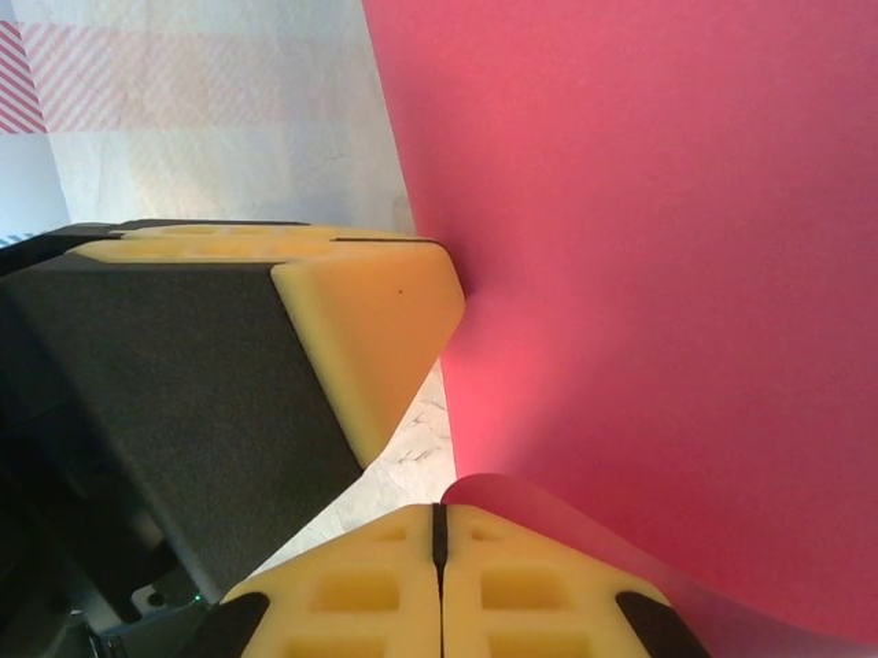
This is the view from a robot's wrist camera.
How far must the fingertips go to be at the pink sheet @ (x=641, y=174)? (Unit: cm) A rough figure will do. Answer: 7 cm.
